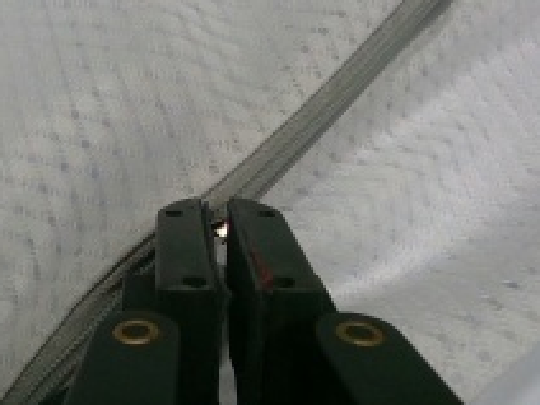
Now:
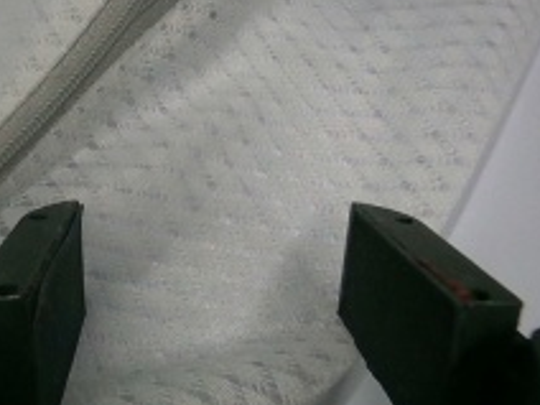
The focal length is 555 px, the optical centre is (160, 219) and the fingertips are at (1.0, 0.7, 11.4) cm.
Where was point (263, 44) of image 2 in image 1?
[473, 84]
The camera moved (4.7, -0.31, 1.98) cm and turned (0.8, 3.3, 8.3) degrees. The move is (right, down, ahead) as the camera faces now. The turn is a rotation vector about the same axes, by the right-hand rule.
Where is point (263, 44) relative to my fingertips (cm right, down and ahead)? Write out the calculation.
In image 1: (473, 84)
Lens distortion: small
With the camera's turn undone = (473, 84) rotated by (-0.8, -3.3, -8.3) degrees = (410, 56)
Disparity in x = 410 − 263 = 147 px
Pixels from centre = 410 − 160 = 250 px
Depth = (focal length × move right − pixels from centre × move ahead) / disparity = (555 × 4.7 − 250 × 1.98) / 147 = (2608.5 − 495) / 147 = 2113.5 / 147 = 14.4 cm
Right of the camera = (x − centre x) × depth / focal length = (263 − 160) × 14.4 / 555 = 2.7 cm
Down from the camera = (y − centre y) × depth / focal length = (44 − 219) × 14.4 / 555 = -4.5 cm
Offset = (right, down, depth) − fingertips = (2.7, -4.5, 14.4) − (1.0, 0.7, 11.4) = (1.7, -5.2, 3.0) cm
Between the fingers? no
